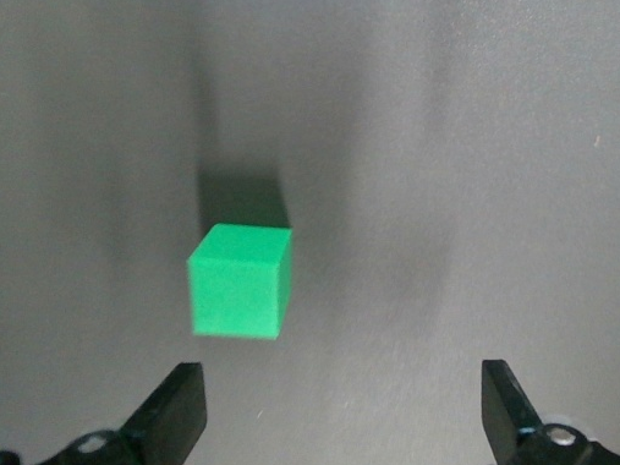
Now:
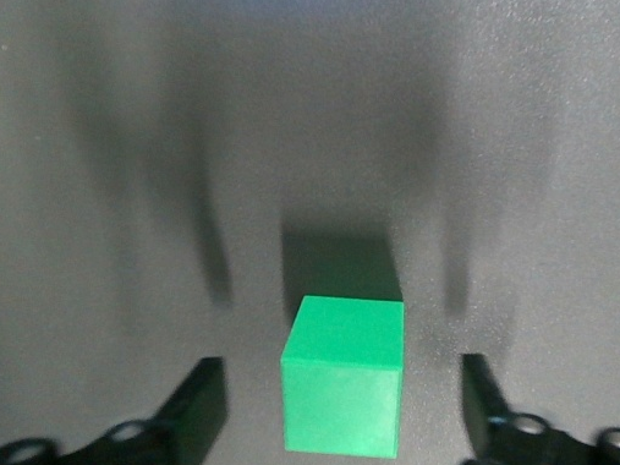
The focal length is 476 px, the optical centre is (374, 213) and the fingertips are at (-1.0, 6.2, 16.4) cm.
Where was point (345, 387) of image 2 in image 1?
[237, 280]
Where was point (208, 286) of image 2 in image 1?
[139, 215]
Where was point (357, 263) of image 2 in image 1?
[257, 199]
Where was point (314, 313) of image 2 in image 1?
[220, 235]
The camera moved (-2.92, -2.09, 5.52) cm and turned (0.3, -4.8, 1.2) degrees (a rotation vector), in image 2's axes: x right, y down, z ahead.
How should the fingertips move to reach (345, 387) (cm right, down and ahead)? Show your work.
Same point in image 1: (237, 280)
Lens distortion: small
With the camera's turn undone = (237, 280) rotated by (-0.3, 4.8, -1.2) degrees = (281, 284)
Shift in y = 284 - 387 = -103 px
Pixels from centre = 284 - 213 = 71 px
Depth = (focal length * move down - pixels from centre * move ahead) / shift = (476 * (-2.09) - 71 * 5.52) / (-103) = (-994.84 - 391.92) / (-103) = -1386.76 / (-103) = 13.5 cm
Right of the camera = (x - centre x) * depth / focal length = (345 - 374) * 13.5 / 476 = -0.8 cm
Down from the camera = (y - centre y) * depth / focal length = (387 - 213) * 13.5 / 476 = 4.9 cm
From the fingertips = (right, down, depth) - fingertips = (-0.8, 4.9, 13.5) - (-1.0, 6.2, 16.4) = (0.2, -1.3, -2.9) cm
Between the fingers? maybe
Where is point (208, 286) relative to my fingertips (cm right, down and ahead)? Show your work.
Same point in image 1: (139, 215)
Lens distortion: small
With the camera's turn undone = (139, 215) rotated by (-0.3, 4.8, -1.2) degrees = (187, 222)
Shift in y = 222 - 286 = -64 px
Pixels from centre = 222 - 213 = 9 px
Depth = (focal length * move down - pixels from centre * move ahead) / shift = (476 * (-2.09) - 9 * 5.52) / (-64) = (-994.84 - 49.68) / (-64) = -1044.52 / (-64) = 16.3 cm
Right of the camera = (x - centre x) * depth / focal length = (208 - 374) * 16.3 / 476 = -5.7 cm
Down from the camera = (y - centre y) * depth / focal length = (286 - 213) * 16.3 / 476 = 2.5 cm
From the fingertips = (right, down, depth) - fingertips = (-5.7, 2.5, 16.3) - (-1.0, 6.2, 16.4) = (-4.7, -3.7, -0.1) cm
Between the fingers? no
